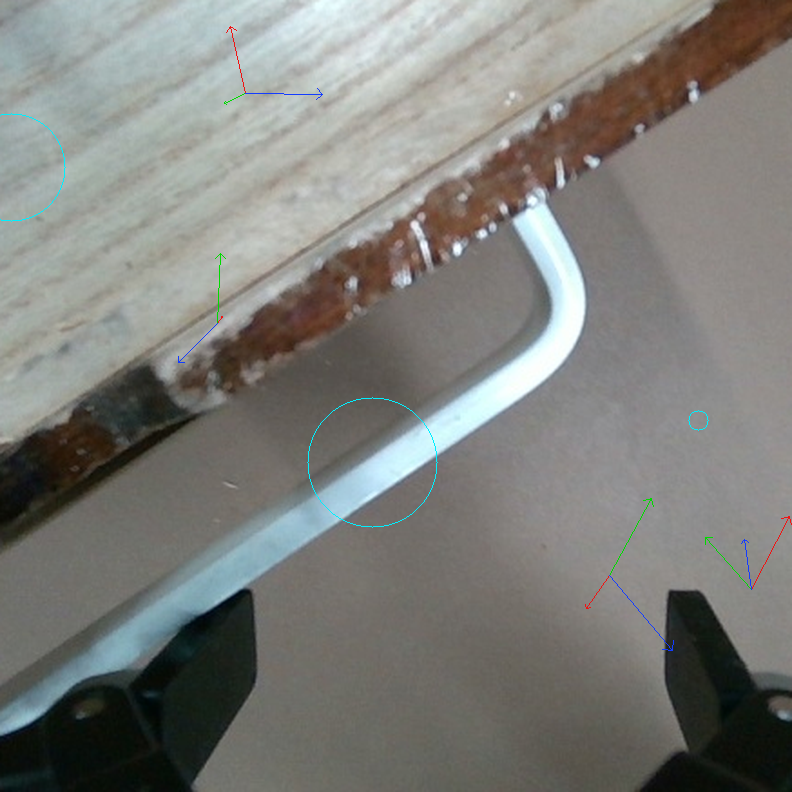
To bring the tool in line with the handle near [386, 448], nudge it left.
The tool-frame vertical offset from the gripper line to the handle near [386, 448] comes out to 47 millimetres up.
